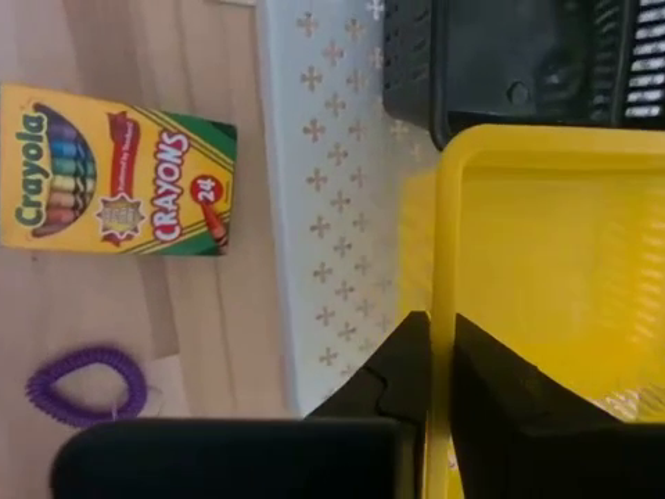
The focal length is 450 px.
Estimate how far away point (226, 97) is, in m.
0.25
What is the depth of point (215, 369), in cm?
27.8
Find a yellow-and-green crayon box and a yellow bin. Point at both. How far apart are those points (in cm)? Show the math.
Yellow-and-green crayon box: at (118, 171), depth ≈ 20.9 cm
Yellow bin: at (642, 251), depth ≈ 18.0 cm
Difference across the image ≈ 23.2 cm
Depth difference = 20.9 − 18.0 = 2.9 cm
Straight-line distance = √(difference across the image² + depth difference²) = √(23.2² + 2.9²) = 23.4 cm
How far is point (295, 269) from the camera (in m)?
0.15
